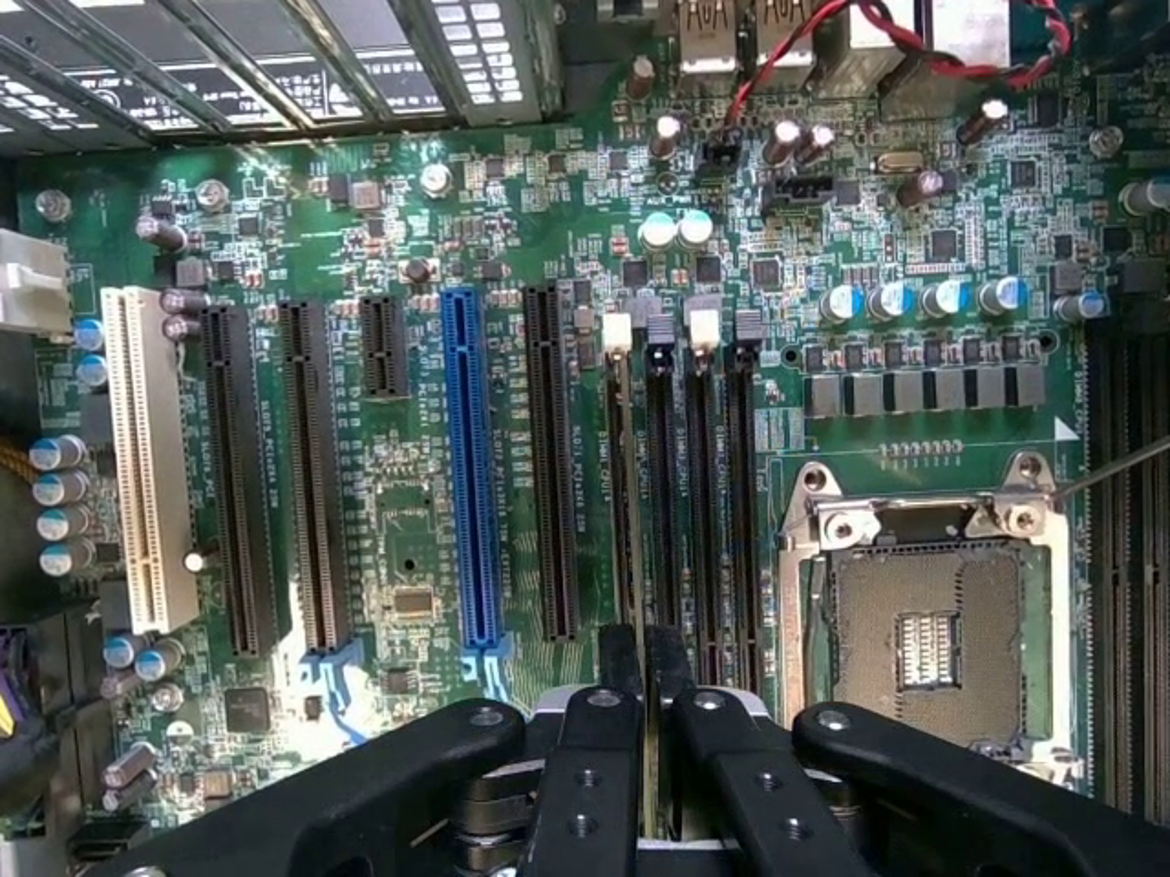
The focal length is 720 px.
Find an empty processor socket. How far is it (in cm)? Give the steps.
Location: (933, 631)
Edges: (836, 644), (1019, 644)
Span in the image = 1019 - 836 = 183 px
Physical span ~ 4.9 cm
Depth = focal length * physical span / span in the image = 720 * 4.9 / 183 = 19.3 cm
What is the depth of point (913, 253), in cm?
18.5
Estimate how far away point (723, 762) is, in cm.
9.1
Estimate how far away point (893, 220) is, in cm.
18.5
